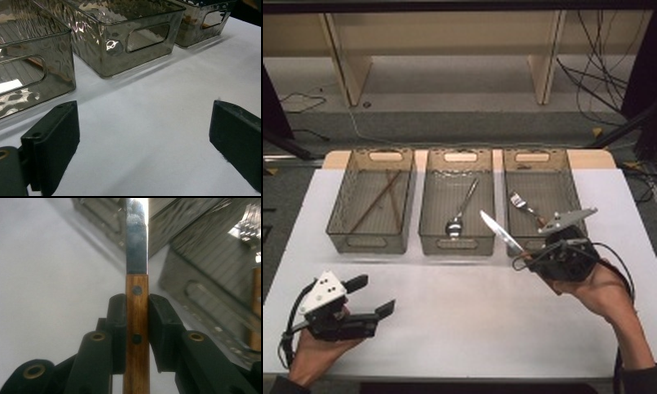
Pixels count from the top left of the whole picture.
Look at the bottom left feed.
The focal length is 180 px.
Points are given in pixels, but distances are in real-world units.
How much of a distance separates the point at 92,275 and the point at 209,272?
148 millimetres

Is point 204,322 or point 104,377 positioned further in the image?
point 204,322

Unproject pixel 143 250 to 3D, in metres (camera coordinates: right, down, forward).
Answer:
(0.006, -0.023, 0.092)

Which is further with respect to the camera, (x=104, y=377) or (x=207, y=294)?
(x=207, y=294)

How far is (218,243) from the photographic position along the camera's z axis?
24.4 centimetres

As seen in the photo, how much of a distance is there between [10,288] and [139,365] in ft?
0.698

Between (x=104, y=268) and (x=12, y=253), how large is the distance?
13.3cm

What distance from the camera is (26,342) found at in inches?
7.67

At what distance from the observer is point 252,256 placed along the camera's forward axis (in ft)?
0.783

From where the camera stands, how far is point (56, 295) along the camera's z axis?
0.217 m

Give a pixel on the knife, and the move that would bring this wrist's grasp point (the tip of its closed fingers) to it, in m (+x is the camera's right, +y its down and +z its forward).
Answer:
(136, 320), offset (0.000, 0.005, -0.026)

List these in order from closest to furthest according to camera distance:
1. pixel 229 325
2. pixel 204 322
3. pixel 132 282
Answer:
pixel 132 282 → pixel 229 325 → pixel 204 322

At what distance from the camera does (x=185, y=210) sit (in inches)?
8.10

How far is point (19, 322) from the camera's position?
20.3 centimetres

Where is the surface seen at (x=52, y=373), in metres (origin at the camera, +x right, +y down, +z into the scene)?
(-0.025, 0.024, 0.055)

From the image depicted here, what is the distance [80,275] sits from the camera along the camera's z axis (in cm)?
22.8

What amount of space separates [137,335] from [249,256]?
0.228 meters

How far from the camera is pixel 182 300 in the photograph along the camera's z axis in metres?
0.203
